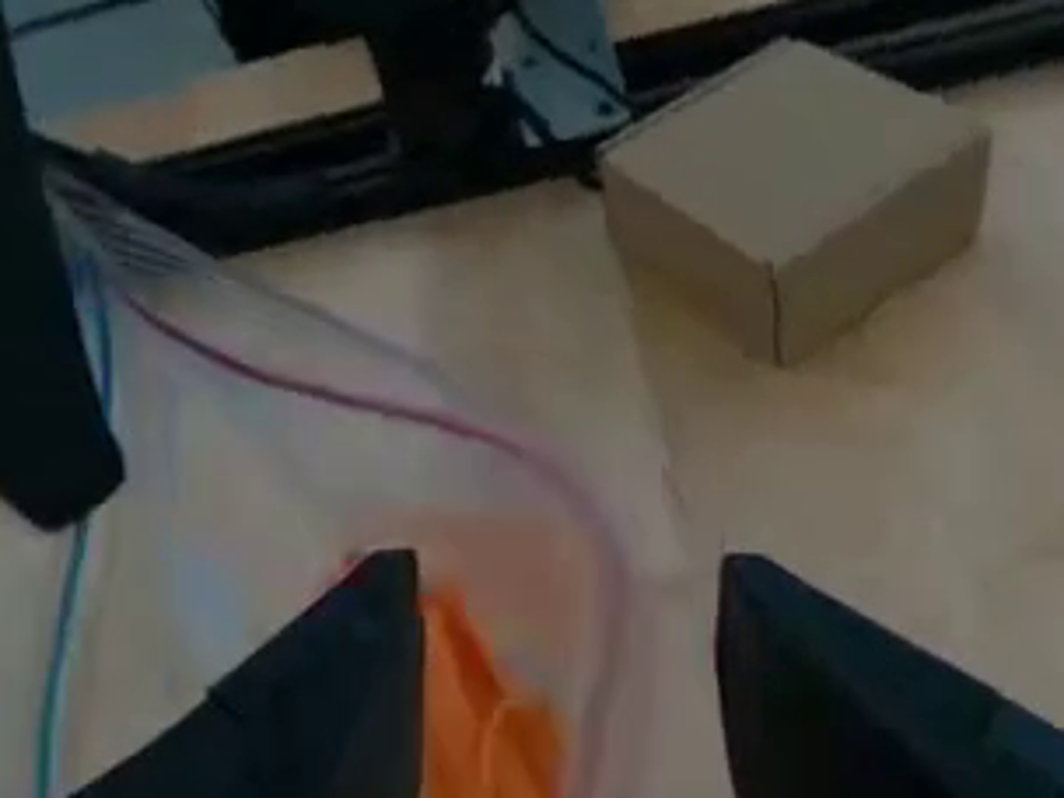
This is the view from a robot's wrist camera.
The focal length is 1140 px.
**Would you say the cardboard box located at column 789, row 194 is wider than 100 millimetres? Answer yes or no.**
yes

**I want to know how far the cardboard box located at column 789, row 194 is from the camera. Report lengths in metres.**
Around 0.417 metres.

